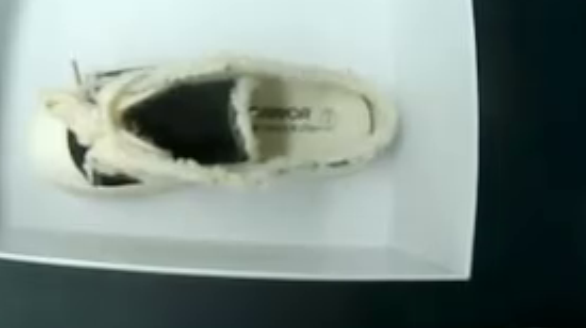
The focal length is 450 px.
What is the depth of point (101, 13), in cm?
33.9
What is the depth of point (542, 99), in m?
0.347
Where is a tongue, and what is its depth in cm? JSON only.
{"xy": [197, 124], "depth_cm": 28.2}
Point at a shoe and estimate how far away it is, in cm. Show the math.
Location: (239, 124)
Endpoints: (211, 58), (216, 184)
Apparent span = √((216 − 211)² + (184 − 58)²) = 126 px
Real span ≈ 7.4 cm
Depth = focal length × real span / apparent span = 450 × 7.4 / 126 = 26.4 cm
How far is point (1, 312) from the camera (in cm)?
34.3
